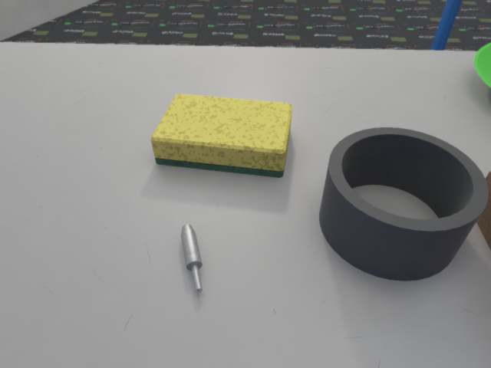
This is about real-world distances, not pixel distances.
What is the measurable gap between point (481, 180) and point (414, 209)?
2.18 inches

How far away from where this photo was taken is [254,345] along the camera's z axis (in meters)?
0.207

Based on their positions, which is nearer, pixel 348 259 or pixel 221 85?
pixel 348 259

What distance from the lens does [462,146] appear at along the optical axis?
1.074 feet

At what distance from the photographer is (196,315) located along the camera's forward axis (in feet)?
0.721

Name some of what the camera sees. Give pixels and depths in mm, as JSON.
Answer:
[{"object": "plug", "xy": [192, 254], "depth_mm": 238}]

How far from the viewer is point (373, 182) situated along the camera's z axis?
0.961ft

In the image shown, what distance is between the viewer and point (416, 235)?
20.4 cm

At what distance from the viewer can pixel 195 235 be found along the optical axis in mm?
251

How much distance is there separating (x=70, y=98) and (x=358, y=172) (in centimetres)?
29.0

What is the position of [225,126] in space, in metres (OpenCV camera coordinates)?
(-0.015, -0.045, 0.304)

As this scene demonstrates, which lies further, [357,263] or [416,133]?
[416,133]

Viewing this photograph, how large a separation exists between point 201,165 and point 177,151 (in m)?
0.022

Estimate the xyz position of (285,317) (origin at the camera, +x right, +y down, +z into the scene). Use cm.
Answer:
(2.3, 7.5, 21.8)

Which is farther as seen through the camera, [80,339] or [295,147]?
[295,147]

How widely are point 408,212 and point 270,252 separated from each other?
0.105 metres

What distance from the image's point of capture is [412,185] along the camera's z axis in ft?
0.925

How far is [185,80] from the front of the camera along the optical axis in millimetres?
411
